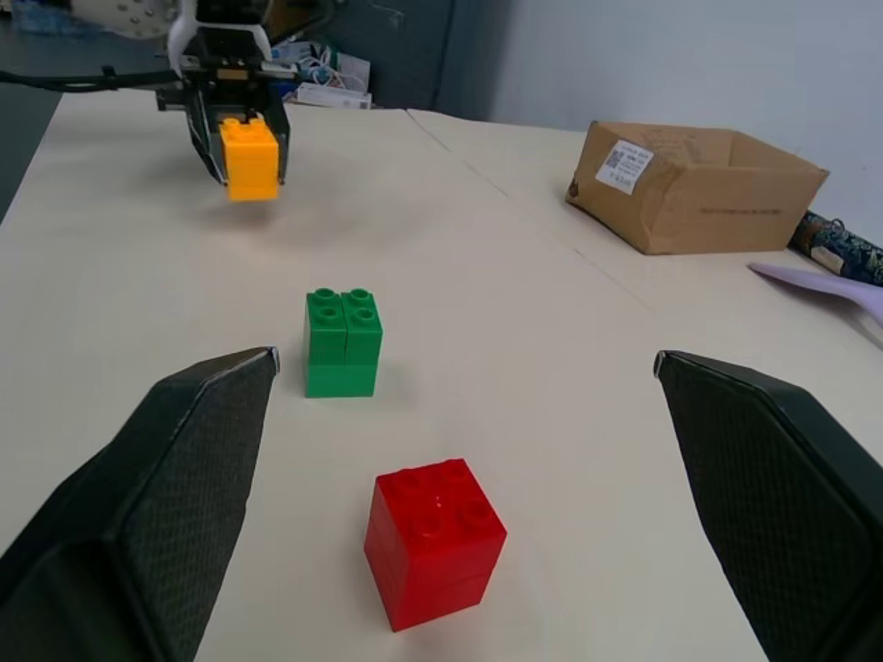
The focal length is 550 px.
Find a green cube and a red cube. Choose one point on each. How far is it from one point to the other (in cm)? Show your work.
Green cube: pixel (344, 342), depth ≈ 23.7 cm
Red cube: pixel (433, 541), depth ≈ 15.3 cm
Offset in the image plane ≈ 6.6 cm
Depth offset = 23.7 − 15.3 = 8.4 cm
Total distance = √(offset in the image plane² + depth offset²) = √(6.6² + 8.4²) = 10.7 cm
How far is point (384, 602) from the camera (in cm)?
17.1
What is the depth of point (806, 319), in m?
0.419
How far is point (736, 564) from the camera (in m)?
0.074
